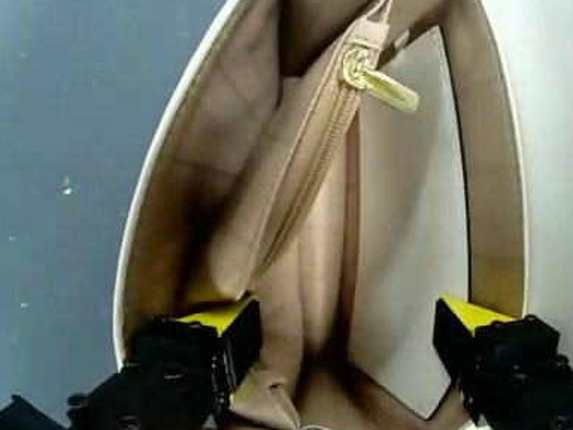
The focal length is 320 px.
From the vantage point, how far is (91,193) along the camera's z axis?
0.515 feet

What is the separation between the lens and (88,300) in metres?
0.16

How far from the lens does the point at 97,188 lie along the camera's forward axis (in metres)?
0.16

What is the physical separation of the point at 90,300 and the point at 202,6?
0.627ft

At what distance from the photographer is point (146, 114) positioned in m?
0.16

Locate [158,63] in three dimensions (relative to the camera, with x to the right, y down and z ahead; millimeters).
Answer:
(-80, -86, 164)

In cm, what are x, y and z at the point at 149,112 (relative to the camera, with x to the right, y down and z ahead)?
(-8.1, -5.6, 16.5)

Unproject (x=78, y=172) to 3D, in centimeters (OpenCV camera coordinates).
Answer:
(-12.2, -2.0, 15.4)

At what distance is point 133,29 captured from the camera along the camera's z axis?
0.516ft

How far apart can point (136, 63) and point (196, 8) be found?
5.2 cm

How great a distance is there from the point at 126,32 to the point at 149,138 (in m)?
0.07

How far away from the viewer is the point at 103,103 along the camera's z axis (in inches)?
6.15

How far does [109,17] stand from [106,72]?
0.132 feet

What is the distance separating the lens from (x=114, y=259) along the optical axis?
0.16m

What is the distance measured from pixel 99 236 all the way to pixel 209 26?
0.14 metres

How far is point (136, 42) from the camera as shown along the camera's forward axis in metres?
0.16

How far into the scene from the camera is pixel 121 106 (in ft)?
0.52
